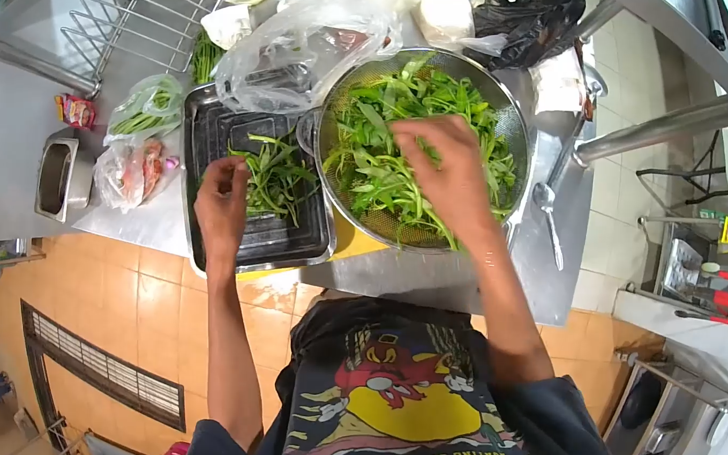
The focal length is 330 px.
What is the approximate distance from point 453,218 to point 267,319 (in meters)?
1.274

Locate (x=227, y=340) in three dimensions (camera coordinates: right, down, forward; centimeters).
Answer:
(-16.8, 13.5, 36.1)

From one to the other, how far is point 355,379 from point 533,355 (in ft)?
0.665

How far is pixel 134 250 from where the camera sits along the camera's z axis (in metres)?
1.451

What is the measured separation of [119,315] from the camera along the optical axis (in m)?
1.458

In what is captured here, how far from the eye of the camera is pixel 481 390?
0.328 m

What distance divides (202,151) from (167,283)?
4.242 ft

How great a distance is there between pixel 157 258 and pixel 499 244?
1.733 meters

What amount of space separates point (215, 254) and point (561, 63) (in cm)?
64.5

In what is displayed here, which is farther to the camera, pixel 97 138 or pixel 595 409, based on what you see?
pixel 595 409

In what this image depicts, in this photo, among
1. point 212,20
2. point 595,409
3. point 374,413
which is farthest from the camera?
point 595,409

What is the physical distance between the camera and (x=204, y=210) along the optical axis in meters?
0.375

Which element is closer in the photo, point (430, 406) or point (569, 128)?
point (430, 406)

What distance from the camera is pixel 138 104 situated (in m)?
0.446

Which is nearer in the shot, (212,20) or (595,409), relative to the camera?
(212,20)

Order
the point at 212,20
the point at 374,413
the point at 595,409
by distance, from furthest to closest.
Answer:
the point at 595,409, the point at 212,20, the point at 374,413

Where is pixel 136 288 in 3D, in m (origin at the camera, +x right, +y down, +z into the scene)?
(-1.224, 0.295, 1.434)

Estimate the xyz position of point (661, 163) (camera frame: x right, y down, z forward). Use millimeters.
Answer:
(1853, -459, 1399)

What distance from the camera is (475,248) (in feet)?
1.017

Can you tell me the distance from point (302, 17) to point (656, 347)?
2.310m

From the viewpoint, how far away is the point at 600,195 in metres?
1.419

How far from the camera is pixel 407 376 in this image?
34.1cm

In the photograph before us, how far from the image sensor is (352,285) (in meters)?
0.547
